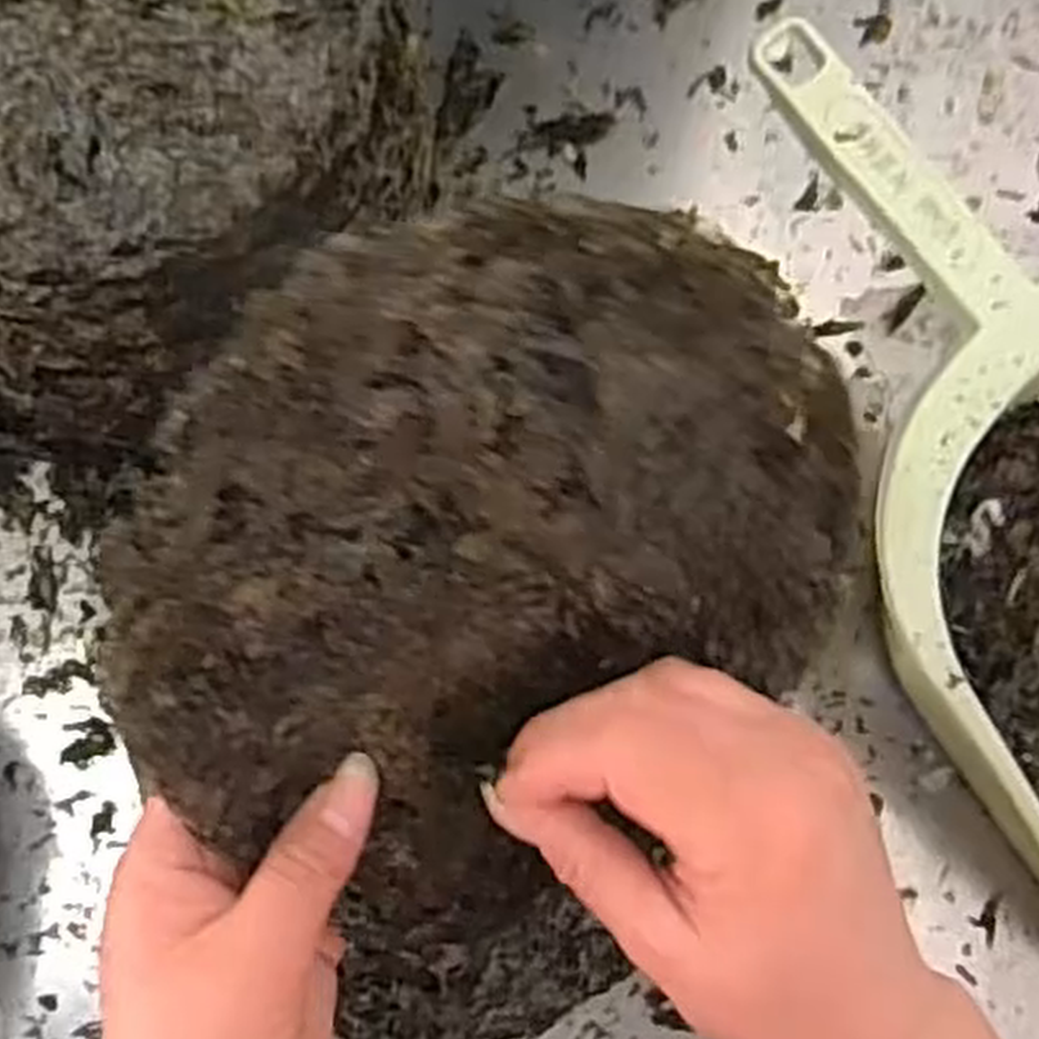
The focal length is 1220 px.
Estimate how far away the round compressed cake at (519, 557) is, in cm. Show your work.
Endpoints: (100, 547), (853, 547)
Real size ≈ 19.4 cm
Apparent size = 853 − 100 = 753 px
Distance from the camera = focal length × real size / apparent size = 1220 × 19.4 / 753 = 31.4 cm
